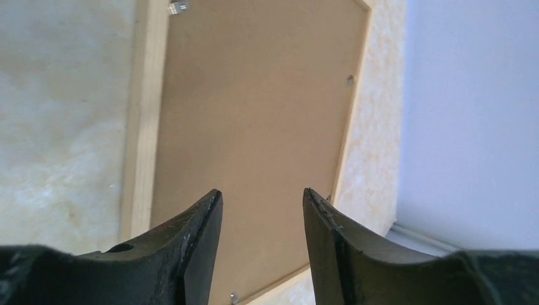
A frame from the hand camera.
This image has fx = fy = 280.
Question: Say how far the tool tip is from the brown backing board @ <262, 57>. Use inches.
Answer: 7.6

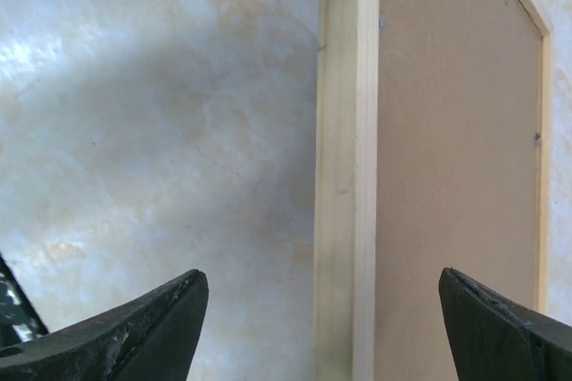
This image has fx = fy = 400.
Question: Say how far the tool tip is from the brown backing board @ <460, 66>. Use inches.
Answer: 6.9

